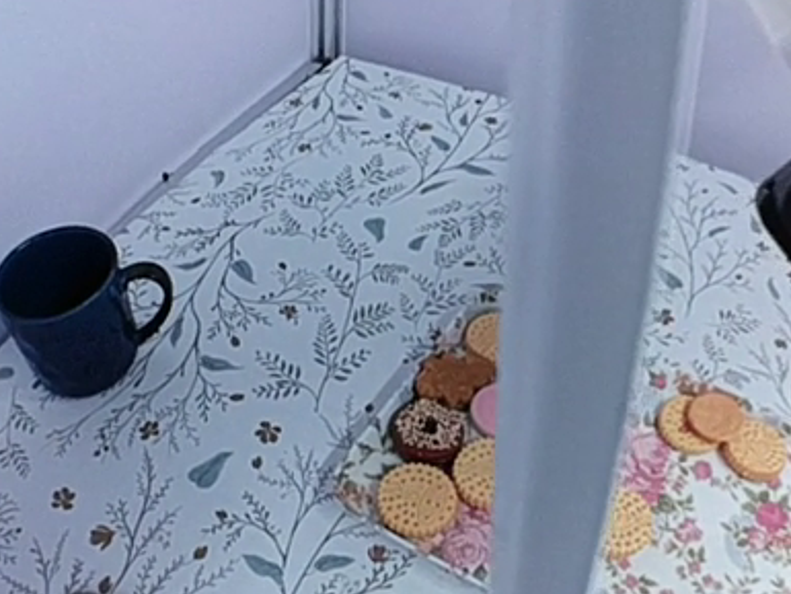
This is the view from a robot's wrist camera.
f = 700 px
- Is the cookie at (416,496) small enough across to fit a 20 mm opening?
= no
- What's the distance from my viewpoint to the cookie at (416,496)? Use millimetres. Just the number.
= 398
